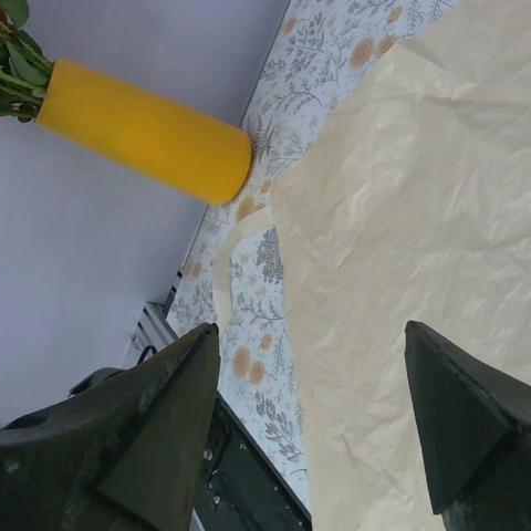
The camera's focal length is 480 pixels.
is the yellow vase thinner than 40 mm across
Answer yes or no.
No.
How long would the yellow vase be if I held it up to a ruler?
268 mm.
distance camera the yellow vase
618 mm.
